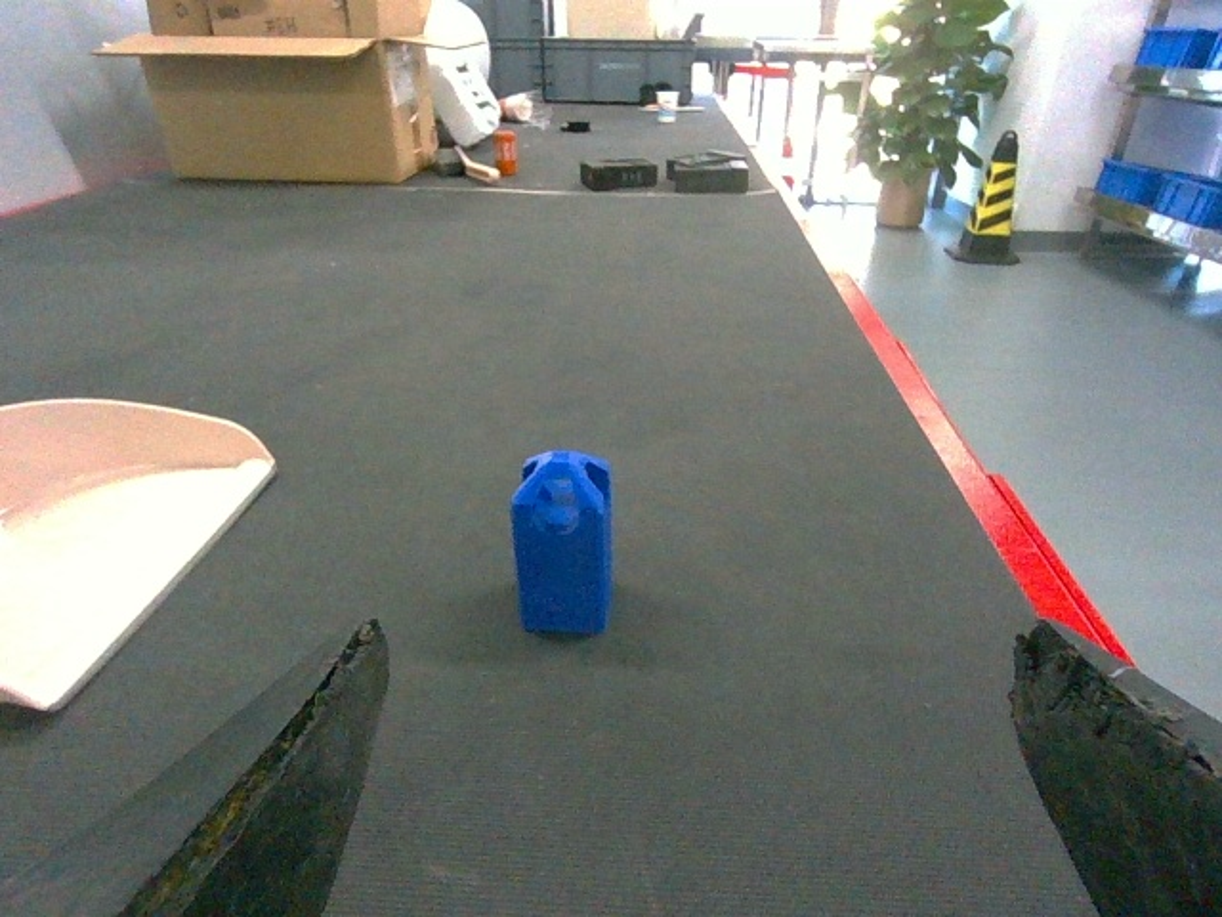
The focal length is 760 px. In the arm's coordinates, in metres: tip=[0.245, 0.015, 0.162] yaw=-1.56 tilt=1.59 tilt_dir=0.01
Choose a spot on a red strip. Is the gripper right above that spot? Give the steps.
Red strip: at (1041, 574)
Spot straight below the gripper: below the picture
Gap right in the picture ≈ 0.239 m
Gap up in the picture ≈ 0.285 m
Picture right, in the arm's axes = (cos(yaw), sin(yaw)) = (cos(-1.56), sin(-1.56)) = (0.011, -1.000)
Picture up, in the arm's axes = (-sin(yaw), cos(yaw)) = (1.000, 0.011)
Move = gap right × picture right + gap up × picture up = 0.239 × (0.011, -1.000) + 0.285 × (1.000, 0.011) = (0.288, -0.236) m
Target = tip + move = (0.245, 0.015) + (0.288, -0.236) = (0.533, -0.221) m
Length of the move = √(0.288² + (-0.236)²) = 0.372 m
Lined up (within 0.02 m)? 0.372 ≥ 0.02, so no
